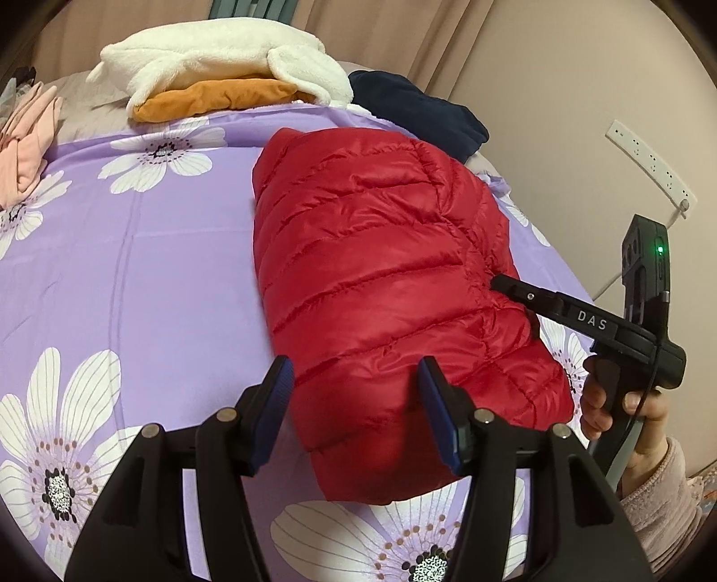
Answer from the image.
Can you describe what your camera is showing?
A folded red quilted puffer garment lies on a bed with a purple floral sheet, with black gripper jaws in the foreground and a hand holding a black device marked DAS at the right.
I want the depth gap: how far behind pixel [144, 176] is pixel [210, 152]? Tell me briefly.
Just about 8.8 centimetres.
Would you say the bed at pixel [135, 277] lies more than 7.8 centimetres from where the camera is?
Yes.
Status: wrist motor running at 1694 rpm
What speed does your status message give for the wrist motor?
The wrist motor is running at 1694 rpm.
From the camera, how far is pixel [448, 392]? Tell me briefly.
About 8.9 centimetres.
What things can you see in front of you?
Red quilted garment, floral sheet, white plush item, folded fabrics, power strip, hand-held black device
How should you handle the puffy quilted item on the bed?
Grip it gently but firmly by a thick fold so the fabric doesn't slip or snag.
